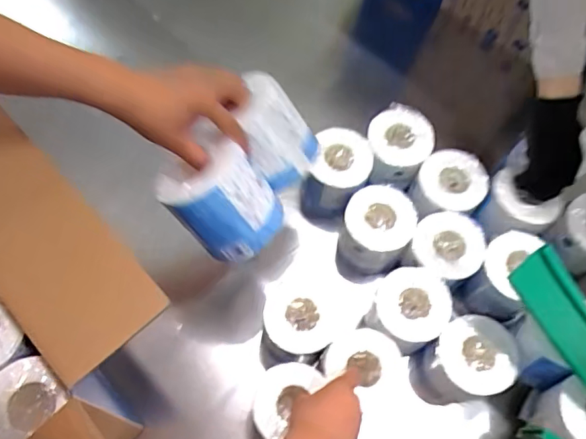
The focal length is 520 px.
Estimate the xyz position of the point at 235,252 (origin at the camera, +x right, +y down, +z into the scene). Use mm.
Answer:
(-63, 35, 563)

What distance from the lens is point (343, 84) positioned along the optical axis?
45.19 inches

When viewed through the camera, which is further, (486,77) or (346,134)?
(486,77)

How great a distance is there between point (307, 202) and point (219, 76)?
0.311 m

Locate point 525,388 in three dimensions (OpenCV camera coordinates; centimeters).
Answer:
(32.3, 23.5, 72.4)

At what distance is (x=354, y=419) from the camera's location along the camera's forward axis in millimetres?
564

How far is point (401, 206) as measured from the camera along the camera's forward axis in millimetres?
735

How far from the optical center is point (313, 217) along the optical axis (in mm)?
836

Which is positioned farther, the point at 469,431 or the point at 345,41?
the point at 345,41

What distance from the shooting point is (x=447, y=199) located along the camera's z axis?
2.429 feet

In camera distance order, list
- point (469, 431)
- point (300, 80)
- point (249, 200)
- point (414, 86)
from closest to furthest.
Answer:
point (249, 200) → point (469, 431) → point (414, 86) → point (300, 80)

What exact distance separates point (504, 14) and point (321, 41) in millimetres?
362

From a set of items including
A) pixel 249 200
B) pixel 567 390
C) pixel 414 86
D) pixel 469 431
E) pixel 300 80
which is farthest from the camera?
pixel 300 80

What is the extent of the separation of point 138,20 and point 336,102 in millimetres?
463

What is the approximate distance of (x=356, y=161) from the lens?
75.3 centimetres

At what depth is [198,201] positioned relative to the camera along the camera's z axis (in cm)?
52.1

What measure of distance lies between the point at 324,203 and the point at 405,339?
9.24 inches

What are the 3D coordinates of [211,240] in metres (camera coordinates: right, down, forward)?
(-0.087, 0.022, 0.558)

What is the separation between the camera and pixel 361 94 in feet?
3.682

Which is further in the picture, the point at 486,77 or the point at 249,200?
the point at 486,77

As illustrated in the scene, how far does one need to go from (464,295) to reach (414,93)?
44.2 cm

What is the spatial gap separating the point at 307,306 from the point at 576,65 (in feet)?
1.510

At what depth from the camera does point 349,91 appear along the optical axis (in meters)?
1.147
